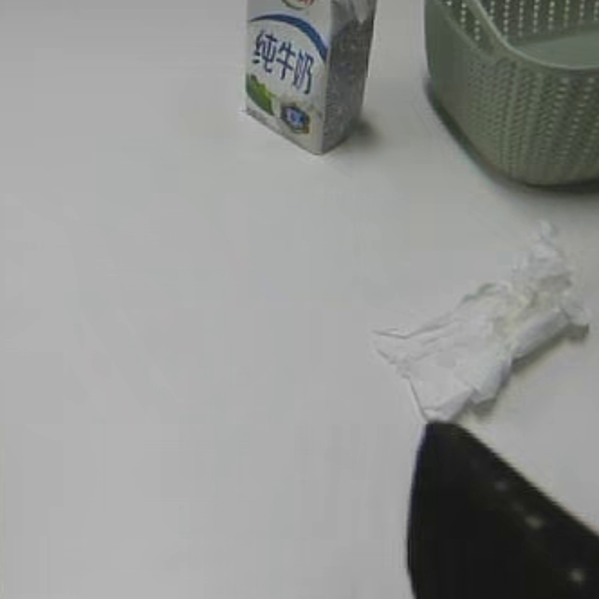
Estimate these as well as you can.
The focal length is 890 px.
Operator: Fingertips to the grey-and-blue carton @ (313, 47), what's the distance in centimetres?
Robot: 37.8 cm
